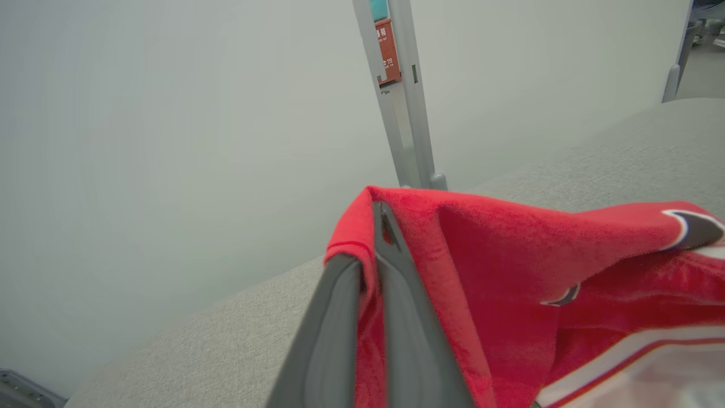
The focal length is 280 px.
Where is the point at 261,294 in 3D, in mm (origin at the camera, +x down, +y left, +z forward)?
(127, 126, 342)

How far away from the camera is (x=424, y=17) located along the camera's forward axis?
518 millimetres

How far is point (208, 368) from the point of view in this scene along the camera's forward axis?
0.875ft

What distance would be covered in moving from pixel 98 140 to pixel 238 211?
0.835ft

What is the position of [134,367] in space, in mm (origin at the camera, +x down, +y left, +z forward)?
(199, 260, 297)

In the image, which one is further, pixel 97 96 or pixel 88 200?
pixel 88 200

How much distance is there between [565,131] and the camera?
0.747 metres

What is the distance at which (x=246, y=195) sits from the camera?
0.558 m

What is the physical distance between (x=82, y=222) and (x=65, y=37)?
1.034ft

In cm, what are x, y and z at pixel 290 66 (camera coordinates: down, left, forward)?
(-22.5, 12.6, 48.2)

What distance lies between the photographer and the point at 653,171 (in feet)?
1.078

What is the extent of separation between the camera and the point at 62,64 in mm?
374

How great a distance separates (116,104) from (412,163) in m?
0.567

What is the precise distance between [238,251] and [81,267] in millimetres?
295

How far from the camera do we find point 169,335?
1.074ft

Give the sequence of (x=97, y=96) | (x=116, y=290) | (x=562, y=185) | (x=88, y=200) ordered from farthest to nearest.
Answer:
(x=116, y=290) > (x=88, y=200) > (x=97, y=96) > (x=562, y=185)

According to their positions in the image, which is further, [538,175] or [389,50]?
[389,50]

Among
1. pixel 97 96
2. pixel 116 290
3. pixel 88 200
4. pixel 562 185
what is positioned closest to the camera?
pixel 562 185

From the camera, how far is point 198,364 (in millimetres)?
274

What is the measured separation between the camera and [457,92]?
23.83 inches

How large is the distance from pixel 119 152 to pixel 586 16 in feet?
3.335

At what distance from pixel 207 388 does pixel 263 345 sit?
0.194 ft
